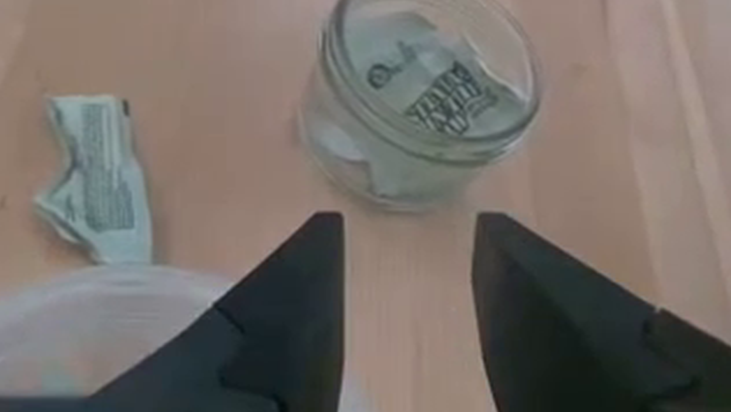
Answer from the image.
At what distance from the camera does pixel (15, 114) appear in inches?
The camera is separated from pixel (15, 114) by 8.9 inches.
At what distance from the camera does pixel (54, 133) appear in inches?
The camera is separated from pixel (54, 133) by 9.0 inches.
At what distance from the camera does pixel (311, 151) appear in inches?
The camera is separated from pixel (311, 151) by 10.2 inches.
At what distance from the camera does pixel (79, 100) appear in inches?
The camera is separated from pixel (79, 100) by 9.1 inches.
